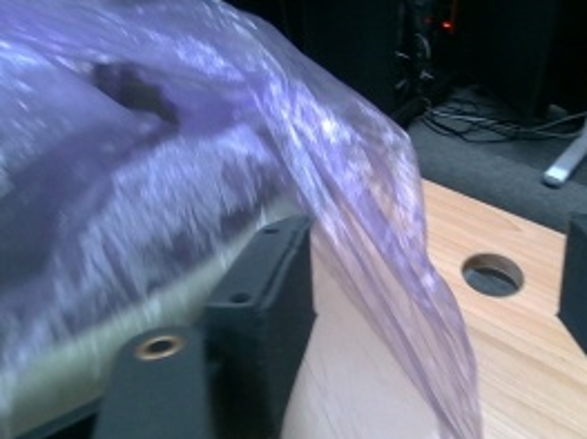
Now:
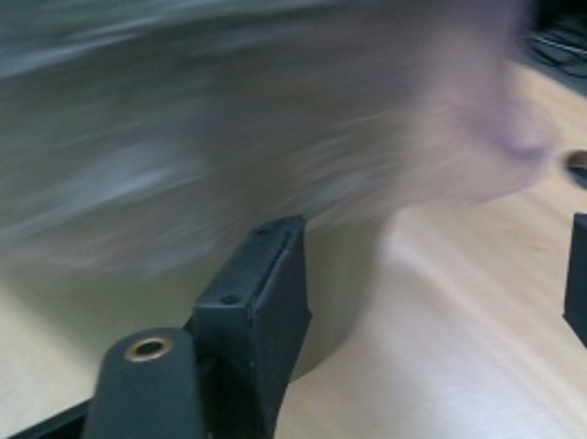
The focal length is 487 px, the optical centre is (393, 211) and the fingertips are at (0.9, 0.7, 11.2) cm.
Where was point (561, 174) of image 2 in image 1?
[465, 282]
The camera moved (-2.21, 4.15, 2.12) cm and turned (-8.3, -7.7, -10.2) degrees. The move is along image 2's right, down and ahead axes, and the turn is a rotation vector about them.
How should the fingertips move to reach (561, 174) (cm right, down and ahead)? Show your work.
In image 1: (465, 282)
Lens distortion: small
Without the rotation = (465, 282) rotated by (8.3, 7.7, 10.2) degrees = (524, 230)
Parallax in y = 230 - 174 = 56 px
Pixels from centre = 230 - 211 = 19 px
Depth = (focal length * move down - pixels from centre * move ahead) / parallax = (487 * 4.15 - 19 * 2.12) / 56 = (2021.05 - 40.28) / 56 = 1980.77 / 56 = 35.4 cm
Right of the camera = (x - centre x) * depth / focal length = (561 - 393) * 35.4 / 487 = 12.2 cm
Down from the camera = (y - centre y) * depth / focal length = (174 - 211) * 35.4 / 487 = -2.7 cm
From the fingertips = (right, down, depth) - fingertips = (12.2, -2.7, 35.4) - (0.9, 0.7, 11.2) = (11.3, -3.4, 24.2) cm
If I closed now, would that point be between the fingertips? no
